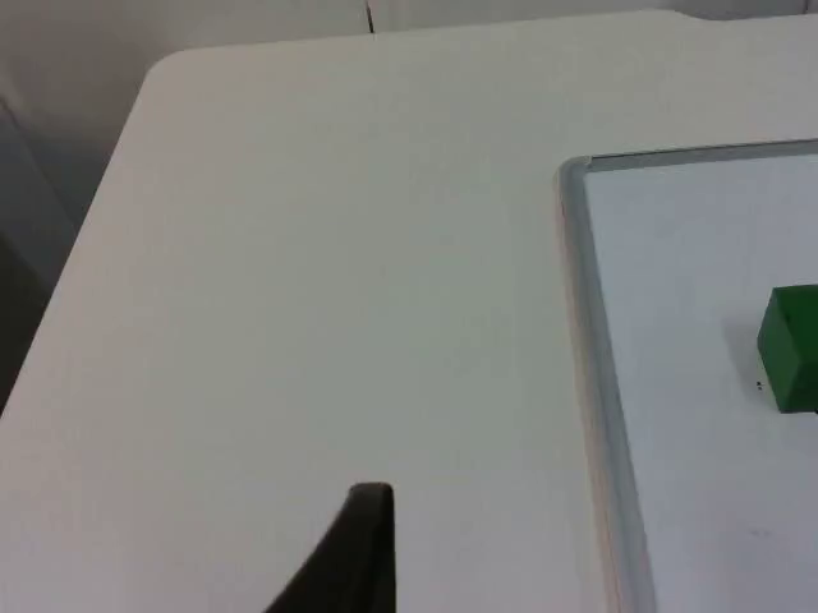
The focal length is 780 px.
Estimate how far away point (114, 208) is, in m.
0.62
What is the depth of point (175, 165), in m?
0.66
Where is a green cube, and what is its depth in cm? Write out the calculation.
Location: (793, 349)
Endpoints: (787, 286), (787, 413)
Apparent size = 413 - 286 = 127 px
True size: about 6.8 cm
Depth = focal length * true size / apparent size = 780 * 6.8 / 127 = 41.8 cm
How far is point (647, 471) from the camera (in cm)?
42.1
